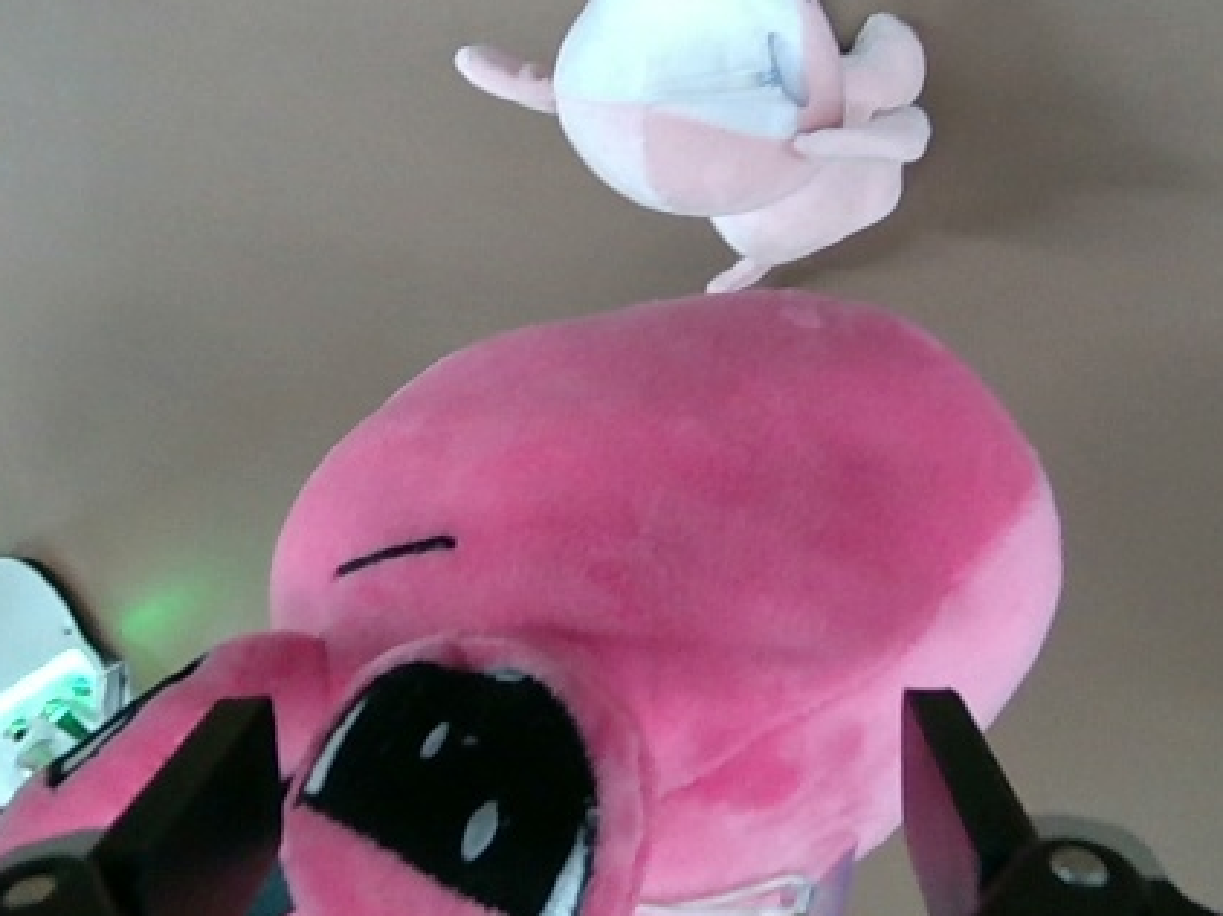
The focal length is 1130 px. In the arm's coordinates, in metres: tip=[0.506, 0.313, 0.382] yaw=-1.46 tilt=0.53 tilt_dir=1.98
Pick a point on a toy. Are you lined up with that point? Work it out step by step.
Toy: pixel (717, 534)
Where the gripper would land: (606, 701)
Offset right in the image ~ -0.001 m
Offset up in the image ~ 0.010 m
Image right, in the arm's axes = (cos(yaw), sin(yaw)) = (cos(-1.46), sin(-1.46)) = (0.111, -0.994)
Image up, in the arm's axes = (-sin(yaw), cos(yaw)) = (0.994, 0.111)
Move = offset right * image right + offset up * image up = -0.001 * (0.111, -0.994) + 0.010 * (0.994, 0.111) = (0.010, 0.002) m
Goal = tip + move = (0.506, 0.313) + (0.010, 0.002) = (0.516, 0.315) m
Distance to move = sqrt(0.010**2 + 0.002**2) = 0.010 m
Lined up (within 0.02 m)? 0.010 < 0.02, so yes
